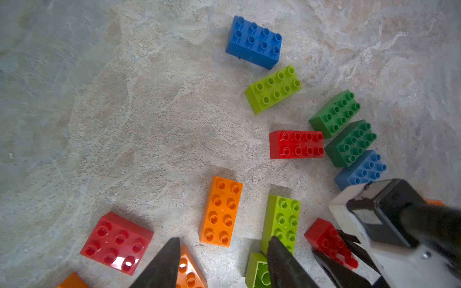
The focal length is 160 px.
**How far forward must the end effector still travel before its fingertips draw level with the orange brick?**
5.6 cm.

**Quick one: lateral offset from the jaws to the orange brick?**
Left: 0.3 cm.

